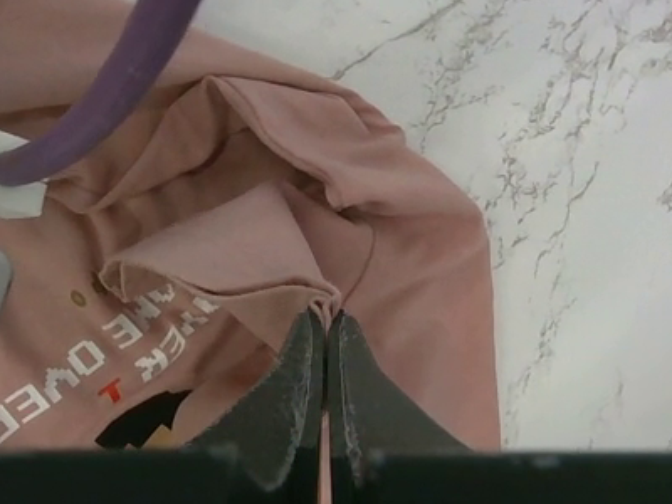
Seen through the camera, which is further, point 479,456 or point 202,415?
point 202,415

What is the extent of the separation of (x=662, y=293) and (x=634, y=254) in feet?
0.099

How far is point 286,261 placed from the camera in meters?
0.222

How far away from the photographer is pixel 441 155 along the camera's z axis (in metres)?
0.314

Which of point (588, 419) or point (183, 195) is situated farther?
point (588, 419)

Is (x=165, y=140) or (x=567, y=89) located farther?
(x=567, y=89)

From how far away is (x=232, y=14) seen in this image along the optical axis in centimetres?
27.9

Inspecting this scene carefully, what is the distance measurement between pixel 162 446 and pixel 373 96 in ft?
0.581

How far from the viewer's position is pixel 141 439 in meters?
0.265

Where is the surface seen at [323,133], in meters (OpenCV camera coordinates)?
(-0.005, -0.049, 0.269)

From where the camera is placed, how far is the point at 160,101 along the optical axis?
0.257 m

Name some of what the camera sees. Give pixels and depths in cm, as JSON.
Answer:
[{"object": "white lettering", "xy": [96, 358], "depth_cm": 26.9}]

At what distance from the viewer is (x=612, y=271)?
35.1 centimetres

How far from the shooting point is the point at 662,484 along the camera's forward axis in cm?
3.3

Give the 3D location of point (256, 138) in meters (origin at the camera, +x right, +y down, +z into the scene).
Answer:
(-0.033, -0.046, 0.269)

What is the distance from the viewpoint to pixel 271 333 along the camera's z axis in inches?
8.83

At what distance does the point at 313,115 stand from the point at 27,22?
0.109 m

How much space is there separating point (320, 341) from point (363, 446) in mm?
48
